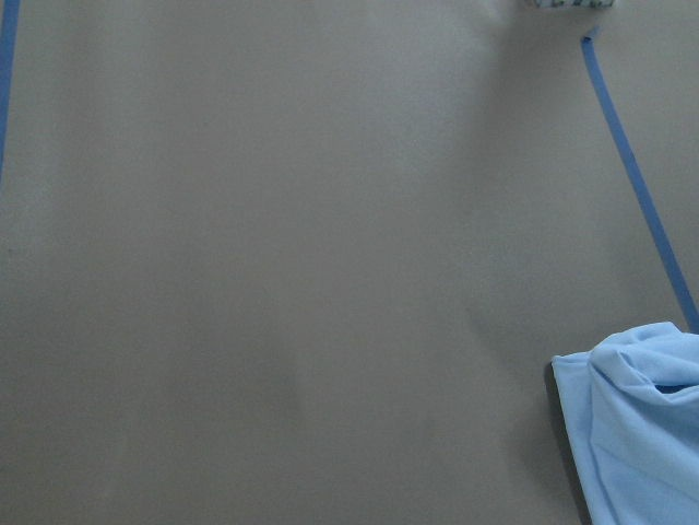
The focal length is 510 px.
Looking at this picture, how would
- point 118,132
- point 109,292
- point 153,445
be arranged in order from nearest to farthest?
point 153,445
point 109,292
point 118,132

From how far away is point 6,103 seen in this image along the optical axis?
1.018 feet

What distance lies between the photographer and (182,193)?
0.986 feet

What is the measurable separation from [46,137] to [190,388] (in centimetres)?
17.8

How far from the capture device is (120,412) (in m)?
0.253

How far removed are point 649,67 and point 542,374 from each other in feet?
0.847

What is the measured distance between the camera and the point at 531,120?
348 millimetres

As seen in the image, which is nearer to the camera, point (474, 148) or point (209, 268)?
point (209, 268)

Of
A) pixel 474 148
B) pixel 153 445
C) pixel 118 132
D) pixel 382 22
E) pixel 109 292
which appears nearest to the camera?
pixel 153 445

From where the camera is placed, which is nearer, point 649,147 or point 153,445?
point 153,445

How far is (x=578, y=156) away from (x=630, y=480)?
201 millimetres

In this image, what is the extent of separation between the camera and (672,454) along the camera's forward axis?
246 mm

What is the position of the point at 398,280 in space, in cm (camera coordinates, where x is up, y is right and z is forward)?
(-0.9, 2.8, 29.5)

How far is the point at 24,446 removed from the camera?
0.797 ft

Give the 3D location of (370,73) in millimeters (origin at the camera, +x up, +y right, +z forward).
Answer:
(131, 14, 348)

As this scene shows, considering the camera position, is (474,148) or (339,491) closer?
(339,491)

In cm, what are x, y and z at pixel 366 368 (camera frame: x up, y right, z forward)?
(-5.5, 0.9, 27.5)

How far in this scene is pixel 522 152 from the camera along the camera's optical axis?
1.109 feet

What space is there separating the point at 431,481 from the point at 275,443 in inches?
3.20

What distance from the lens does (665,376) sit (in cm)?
26.5

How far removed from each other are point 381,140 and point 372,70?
5.7 centimetres

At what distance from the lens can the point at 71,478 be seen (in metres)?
0.240
